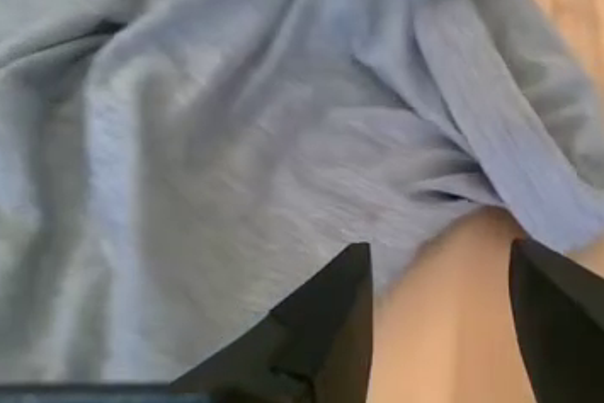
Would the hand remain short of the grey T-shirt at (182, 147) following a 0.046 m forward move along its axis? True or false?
True.
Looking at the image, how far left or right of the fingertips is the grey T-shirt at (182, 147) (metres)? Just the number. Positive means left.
0.091
